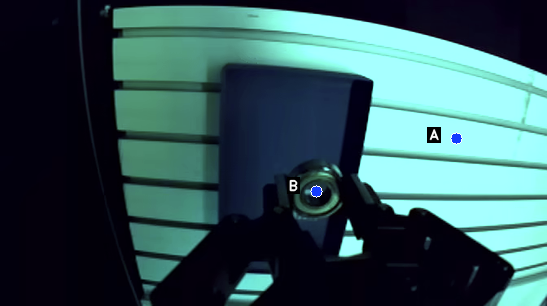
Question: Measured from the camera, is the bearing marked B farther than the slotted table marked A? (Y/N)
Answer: N.

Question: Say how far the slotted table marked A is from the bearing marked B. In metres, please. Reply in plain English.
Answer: In the real scene, the slotted table marked A and the bearing marked B are separated by 0.218 meters, point to point.

